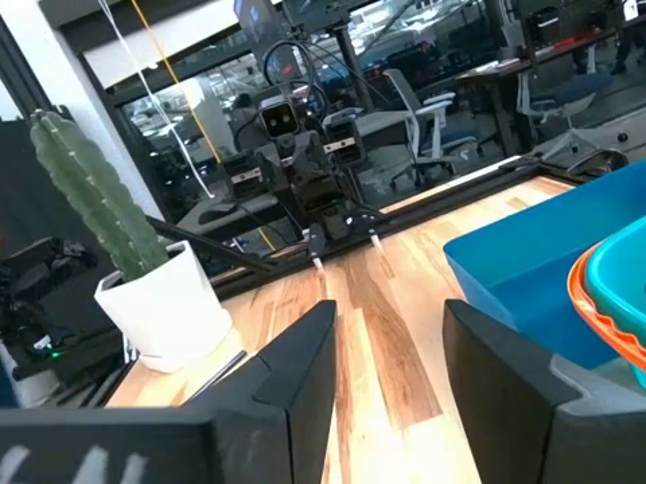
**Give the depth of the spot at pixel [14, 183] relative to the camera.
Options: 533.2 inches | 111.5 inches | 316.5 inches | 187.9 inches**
111.5 inches

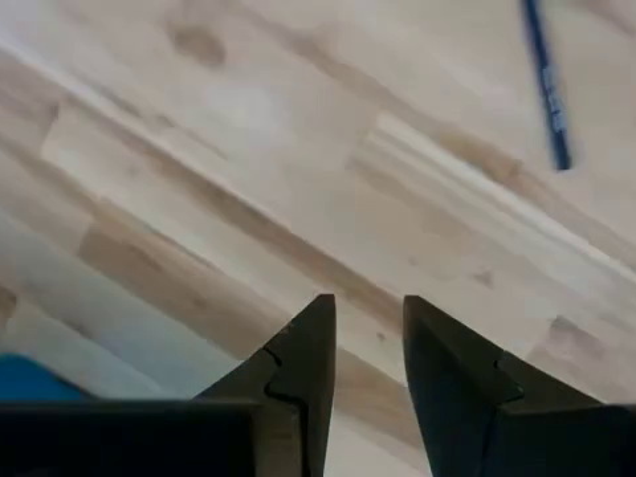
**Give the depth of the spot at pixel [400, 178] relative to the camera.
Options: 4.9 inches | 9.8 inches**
9.8 inches

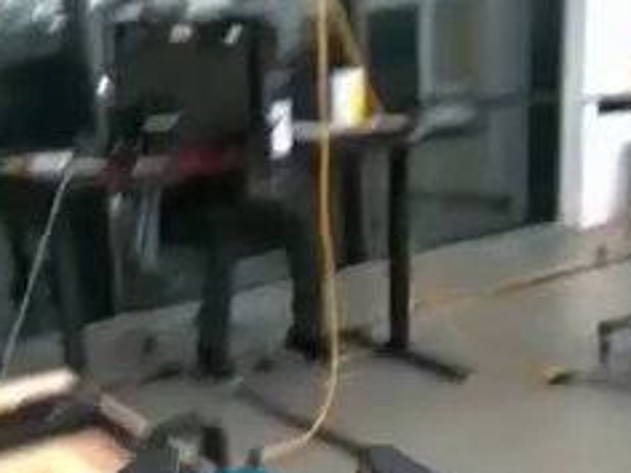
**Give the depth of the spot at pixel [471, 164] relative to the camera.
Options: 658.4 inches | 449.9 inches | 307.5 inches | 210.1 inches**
210.1 inches

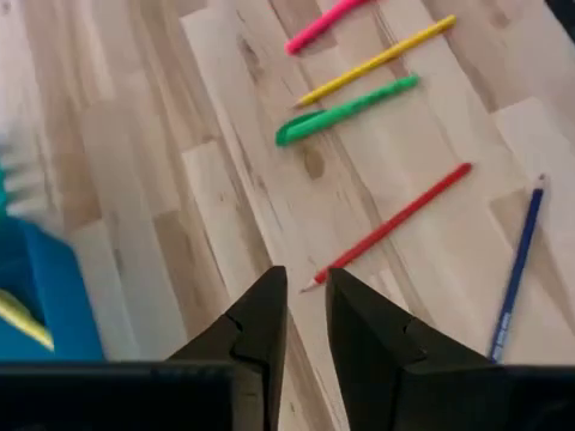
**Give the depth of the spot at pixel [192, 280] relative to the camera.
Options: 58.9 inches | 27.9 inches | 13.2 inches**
13.2 inches

